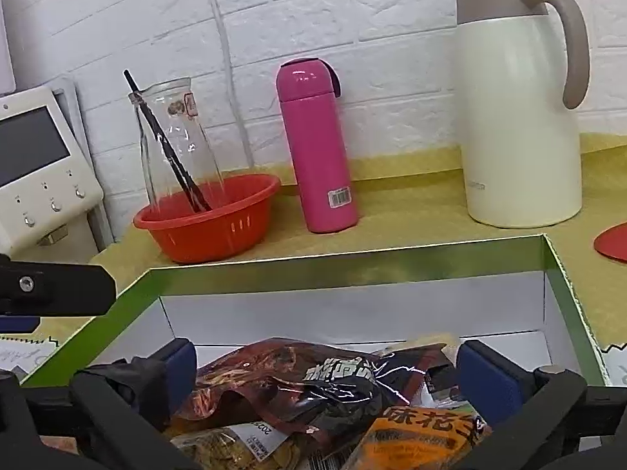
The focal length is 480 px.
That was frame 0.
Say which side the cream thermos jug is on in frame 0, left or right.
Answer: right
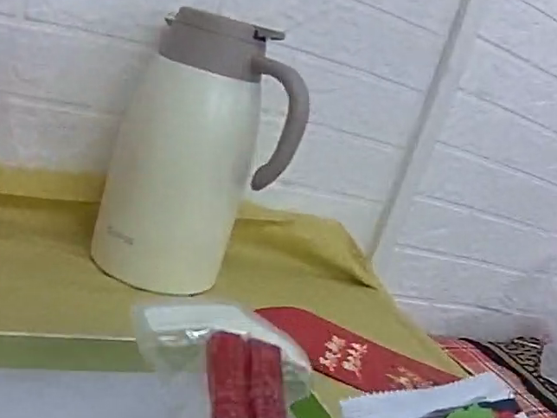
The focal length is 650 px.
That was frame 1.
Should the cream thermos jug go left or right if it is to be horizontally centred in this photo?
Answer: right
